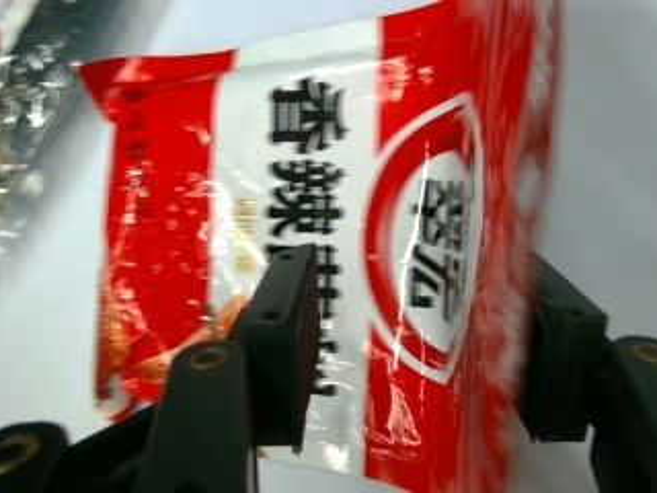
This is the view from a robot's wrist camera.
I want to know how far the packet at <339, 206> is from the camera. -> 15.3 cm or so.
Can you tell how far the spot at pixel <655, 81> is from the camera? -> 12.0 cm.
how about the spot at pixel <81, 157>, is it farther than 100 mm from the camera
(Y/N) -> Y.
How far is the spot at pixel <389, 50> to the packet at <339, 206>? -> It's about 5.6 cm.
